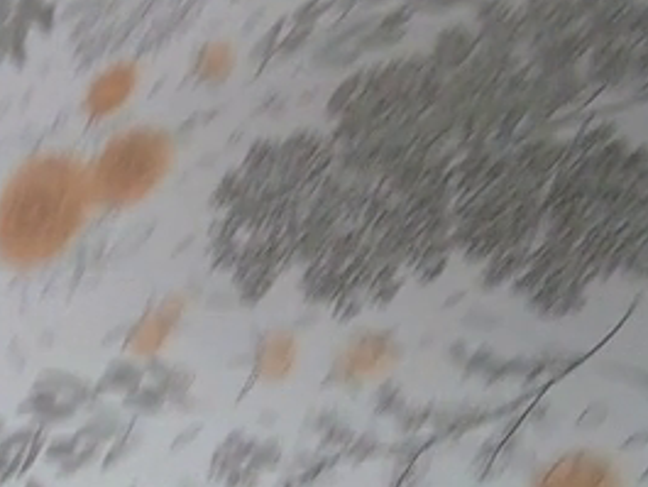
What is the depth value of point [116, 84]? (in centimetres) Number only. 36.9
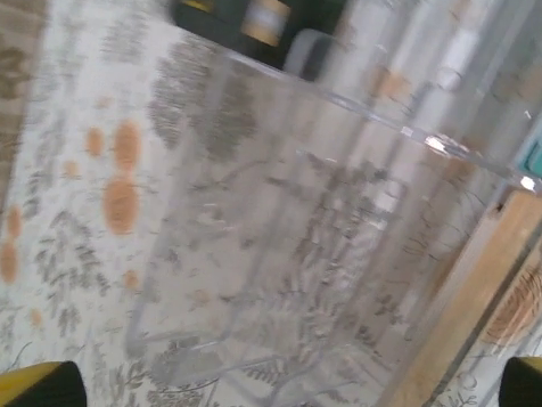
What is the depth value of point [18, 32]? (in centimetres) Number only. 39.3
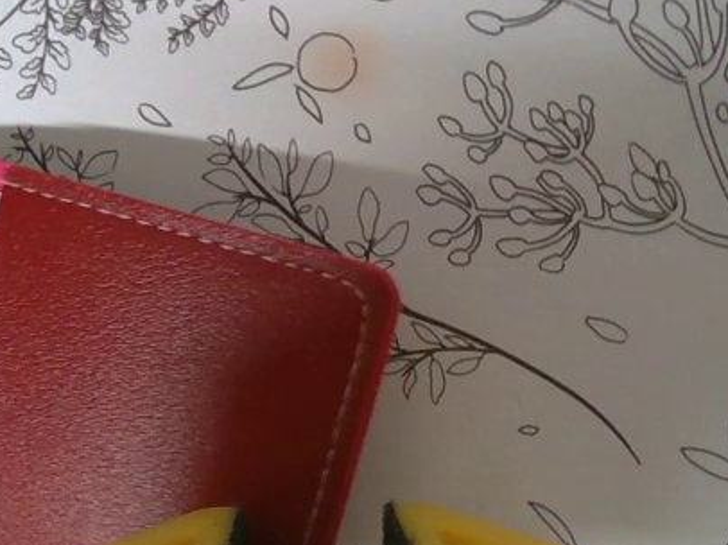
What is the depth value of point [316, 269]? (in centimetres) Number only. 10.1
